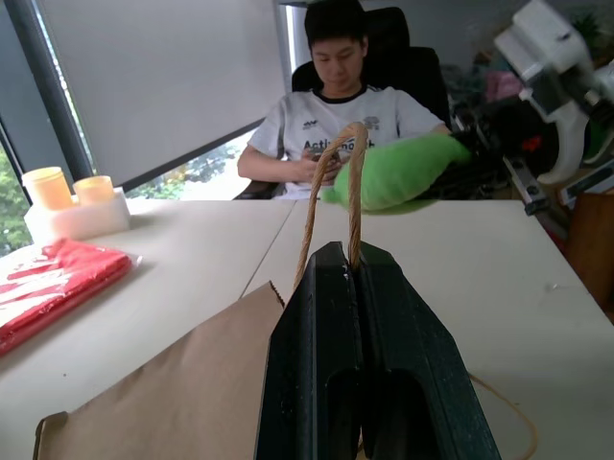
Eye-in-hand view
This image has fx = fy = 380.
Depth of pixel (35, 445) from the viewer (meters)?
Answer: ~0.277 meters
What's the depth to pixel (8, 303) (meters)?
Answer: ~0.436 meters
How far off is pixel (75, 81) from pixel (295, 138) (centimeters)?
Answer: ~58.6 centimeters
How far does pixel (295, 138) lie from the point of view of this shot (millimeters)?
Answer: ~1156 millimeters
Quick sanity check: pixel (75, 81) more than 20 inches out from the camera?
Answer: yes
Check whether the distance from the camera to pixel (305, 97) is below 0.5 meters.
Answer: no
